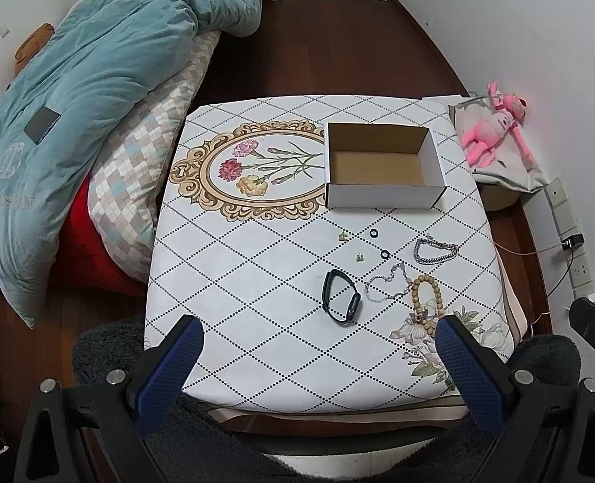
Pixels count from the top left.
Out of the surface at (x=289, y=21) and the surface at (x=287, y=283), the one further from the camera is the surface at (x=289, y=21).
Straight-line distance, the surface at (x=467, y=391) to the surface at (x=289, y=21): 204.9 centimeters.
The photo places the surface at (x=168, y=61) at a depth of 51.1 centimeters.
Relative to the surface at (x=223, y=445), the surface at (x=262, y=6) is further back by 133.3 centimeters.
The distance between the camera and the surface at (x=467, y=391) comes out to 7.4 centimeters.
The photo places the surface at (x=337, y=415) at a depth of 34.9 centimeters.
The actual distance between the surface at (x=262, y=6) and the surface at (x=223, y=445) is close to 246.5 centimeters.
